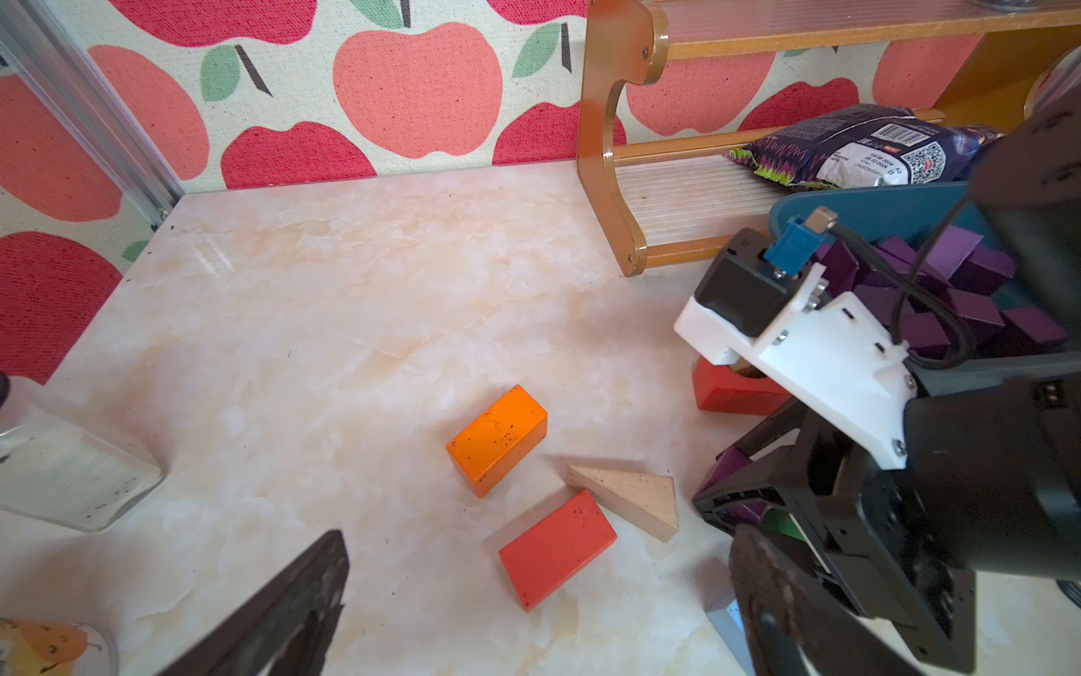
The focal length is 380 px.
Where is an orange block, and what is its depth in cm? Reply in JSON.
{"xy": [497, 438], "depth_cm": 22.8}
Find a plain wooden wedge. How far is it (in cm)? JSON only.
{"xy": [628, 497], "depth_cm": 20.8}
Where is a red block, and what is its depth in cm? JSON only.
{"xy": [556, 547], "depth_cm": 20.5}
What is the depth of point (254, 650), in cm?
6.6
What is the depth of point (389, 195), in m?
0.434
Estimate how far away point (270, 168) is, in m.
0.470
